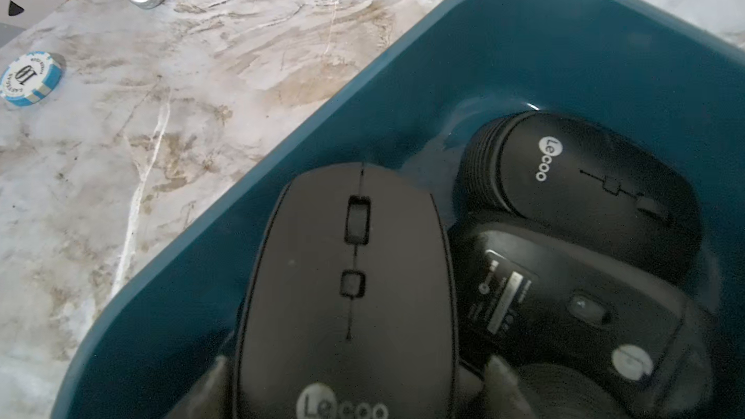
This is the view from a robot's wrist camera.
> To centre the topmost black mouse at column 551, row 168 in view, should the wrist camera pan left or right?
right
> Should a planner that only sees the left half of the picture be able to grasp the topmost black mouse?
no
